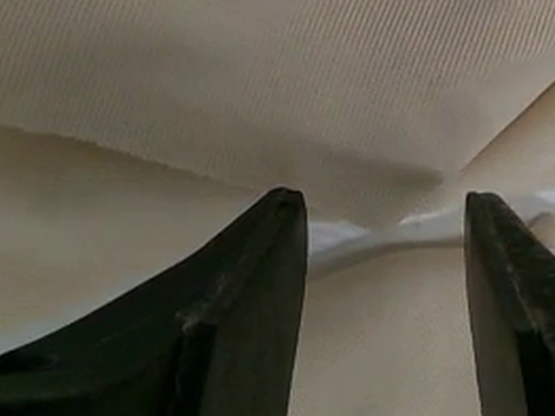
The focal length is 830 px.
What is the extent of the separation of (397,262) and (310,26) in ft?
0.181

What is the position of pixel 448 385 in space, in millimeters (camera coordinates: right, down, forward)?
(39, 41, 192)

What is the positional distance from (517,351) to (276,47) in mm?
84

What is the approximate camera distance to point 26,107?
0.154 metres

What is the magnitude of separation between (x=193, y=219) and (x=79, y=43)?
4.0 cm

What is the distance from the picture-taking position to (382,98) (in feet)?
0.497

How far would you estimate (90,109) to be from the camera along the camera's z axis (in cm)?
15.4

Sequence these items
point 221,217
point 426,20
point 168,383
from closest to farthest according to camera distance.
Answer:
point 168,383, point 426,20, point 221,217

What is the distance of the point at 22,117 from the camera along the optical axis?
15.5 centimetres

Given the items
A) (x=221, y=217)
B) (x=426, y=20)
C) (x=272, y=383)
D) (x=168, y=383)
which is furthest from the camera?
(x=221, y=217)

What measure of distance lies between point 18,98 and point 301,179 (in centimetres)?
5.3

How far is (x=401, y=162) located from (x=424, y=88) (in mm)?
17

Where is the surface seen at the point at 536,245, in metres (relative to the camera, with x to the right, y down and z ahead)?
(0.035, 0.005, 0.110)

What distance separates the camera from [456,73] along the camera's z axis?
0.147m

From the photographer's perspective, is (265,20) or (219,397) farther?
(265,20)

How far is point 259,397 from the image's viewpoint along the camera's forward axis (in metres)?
0.111

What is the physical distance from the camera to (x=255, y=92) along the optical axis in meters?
0.152

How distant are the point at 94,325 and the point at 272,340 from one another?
0.115 ft

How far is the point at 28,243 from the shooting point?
16.9 centimetres

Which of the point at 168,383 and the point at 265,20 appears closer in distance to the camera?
the point at 168,383

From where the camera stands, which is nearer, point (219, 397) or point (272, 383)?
point (219, 397)

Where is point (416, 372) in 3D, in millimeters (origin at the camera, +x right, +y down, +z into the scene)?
(32, 37, 189)

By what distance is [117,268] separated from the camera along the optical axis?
172mm
